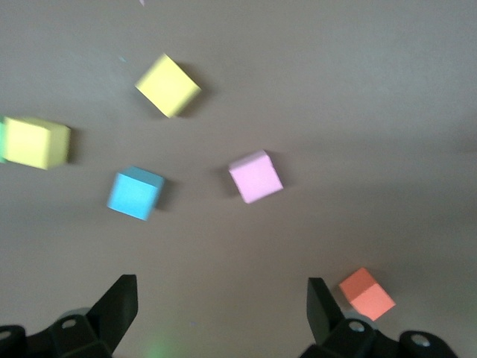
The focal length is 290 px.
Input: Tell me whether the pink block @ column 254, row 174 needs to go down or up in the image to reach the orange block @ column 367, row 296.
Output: Down.
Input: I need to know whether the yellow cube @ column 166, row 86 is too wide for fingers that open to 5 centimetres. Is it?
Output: Yes.
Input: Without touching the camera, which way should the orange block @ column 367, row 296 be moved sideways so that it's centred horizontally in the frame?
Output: Left.
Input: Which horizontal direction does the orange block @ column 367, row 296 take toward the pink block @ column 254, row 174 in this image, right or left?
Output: Left.
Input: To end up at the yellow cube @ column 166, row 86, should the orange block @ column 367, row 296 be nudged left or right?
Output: Left.
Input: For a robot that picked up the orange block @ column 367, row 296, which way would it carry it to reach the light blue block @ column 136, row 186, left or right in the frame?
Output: Left.
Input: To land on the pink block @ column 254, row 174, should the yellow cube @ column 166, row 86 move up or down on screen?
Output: Down.
